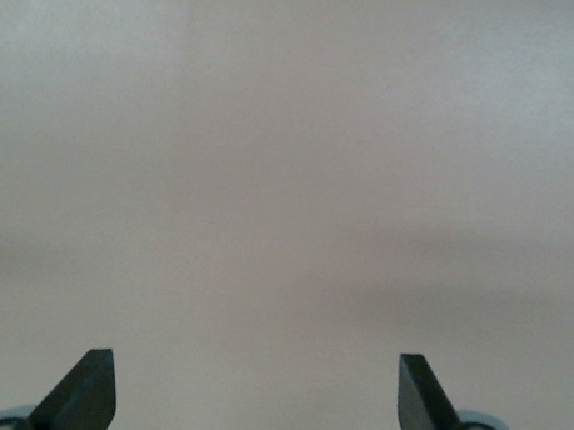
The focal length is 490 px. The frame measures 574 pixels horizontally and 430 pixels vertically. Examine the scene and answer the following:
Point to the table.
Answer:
[251, 384]

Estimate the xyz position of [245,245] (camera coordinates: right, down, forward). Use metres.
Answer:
(-0.049, 0.036, 0.586)

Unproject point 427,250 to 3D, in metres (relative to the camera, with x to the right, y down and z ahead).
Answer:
(0.172, 0.044, 0.597)

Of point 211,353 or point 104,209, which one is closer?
point 104,209

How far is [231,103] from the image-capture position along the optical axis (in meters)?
0.545

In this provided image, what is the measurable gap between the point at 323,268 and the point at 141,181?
23.9 cm

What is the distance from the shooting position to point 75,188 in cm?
56.1

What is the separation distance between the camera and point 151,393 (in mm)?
626

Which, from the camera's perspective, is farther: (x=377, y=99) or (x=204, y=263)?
(x=204, y=263)

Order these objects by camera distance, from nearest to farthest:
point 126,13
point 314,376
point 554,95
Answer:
point 126,13
point 554,95
point 314,376

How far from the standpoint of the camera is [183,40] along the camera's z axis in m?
0.526

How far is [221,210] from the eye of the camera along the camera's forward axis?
57.4 centimetres

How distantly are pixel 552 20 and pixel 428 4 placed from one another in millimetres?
148

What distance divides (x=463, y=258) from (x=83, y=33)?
1.695 ft

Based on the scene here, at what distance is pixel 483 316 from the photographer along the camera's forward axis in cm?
62.2

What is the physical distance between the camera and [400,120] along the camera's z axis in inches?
21.96

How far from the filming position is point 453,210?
1.924 ft

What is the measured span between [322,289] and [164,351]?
21.1 centimetres
